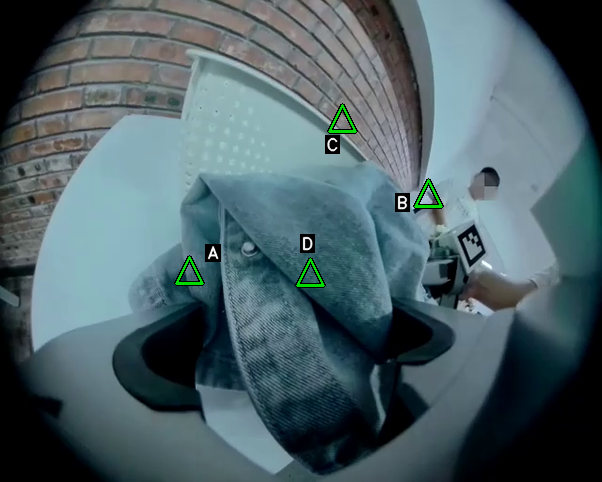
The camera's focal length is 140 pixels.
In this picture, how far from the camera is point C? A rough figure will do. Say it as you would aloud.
forty-seven centimetres

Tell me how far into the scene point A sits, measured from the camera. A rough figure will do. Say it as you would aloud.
six centimetres

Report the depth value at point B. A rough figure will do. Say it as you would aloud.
two hundred twenty centimetres

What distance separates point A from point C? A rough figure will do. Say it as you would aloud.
seventy centimetres

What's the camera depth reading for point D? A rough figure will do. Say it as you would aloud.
five centimetres

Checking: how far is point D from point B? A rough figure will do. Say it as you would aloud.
three hundred forty-nine centimetres

